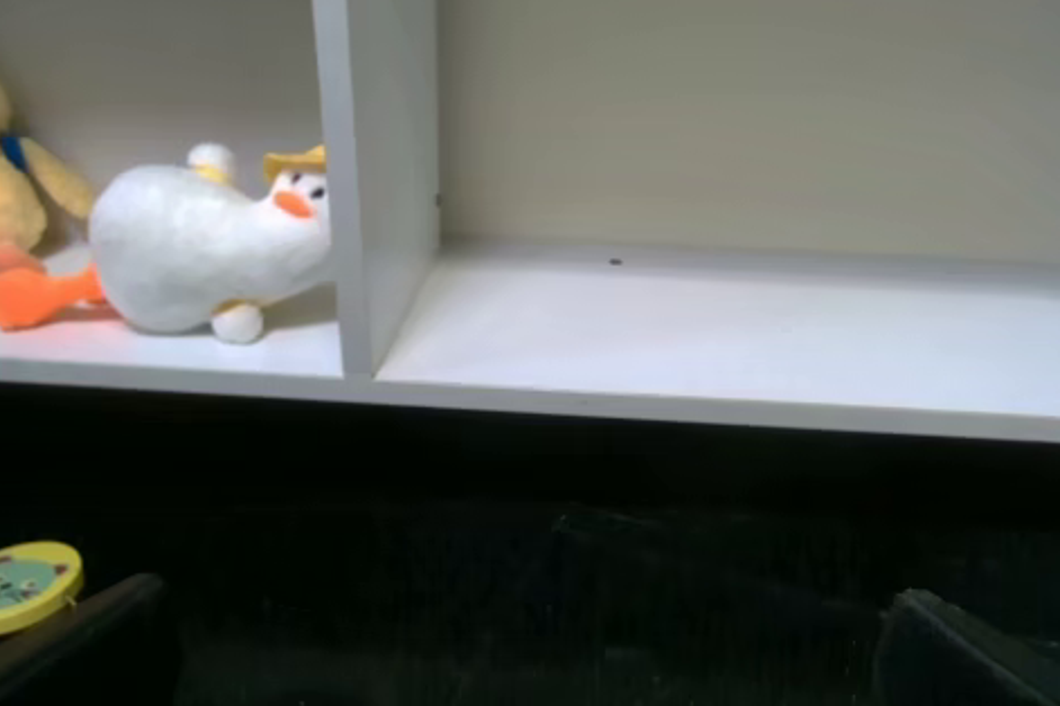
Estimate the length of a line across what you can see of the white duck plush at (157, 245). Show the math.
Real size ≈ 7.2 cm
Edge pixels: (156, 332), (159, 168)
Apparent size = sqrt((159 - 156)^2 + (332 - 168)^2) = 164 px
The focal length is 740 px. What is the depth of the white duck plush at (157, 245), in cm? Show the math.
Distance = focal length * real size / apparent size = 740 * 7.2 / 164 = 32.5 cm
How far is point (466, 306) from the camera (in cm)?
37.4
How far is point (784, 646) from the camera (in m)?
0.301
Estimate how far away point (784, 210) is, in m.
0.438
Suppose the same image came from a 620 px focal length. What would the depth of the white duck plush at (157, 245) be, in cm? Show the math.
Distance = focal length * real size / apparent size = 620 * 7.2 / 164 = 27.2 cm
